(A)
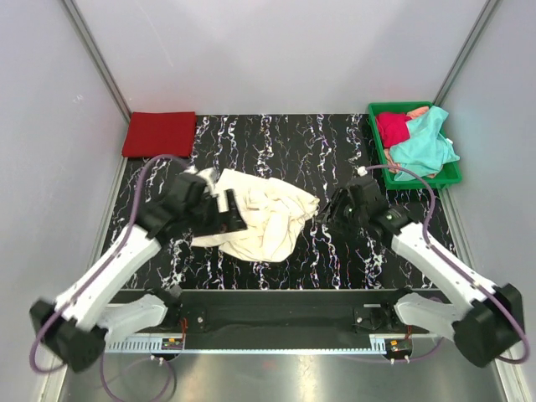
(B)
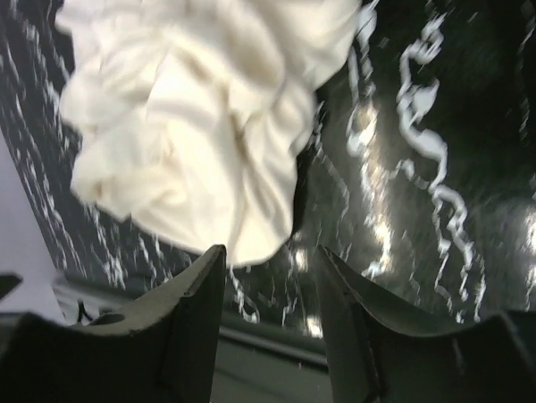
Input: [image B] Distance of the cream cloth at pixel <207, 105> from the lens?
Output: approx. 24.5 cm
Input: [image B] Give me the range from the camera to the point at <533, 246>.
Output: approx. 20.5 cm
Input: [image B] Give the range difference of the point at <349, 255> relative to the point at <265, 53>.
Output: approx. 5.7 cm
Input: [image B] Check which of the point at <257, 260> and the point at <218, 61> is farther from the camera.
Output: the point at <257, 260>
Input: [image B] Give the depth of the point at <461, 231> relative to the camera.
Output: approx. 22.6 cm
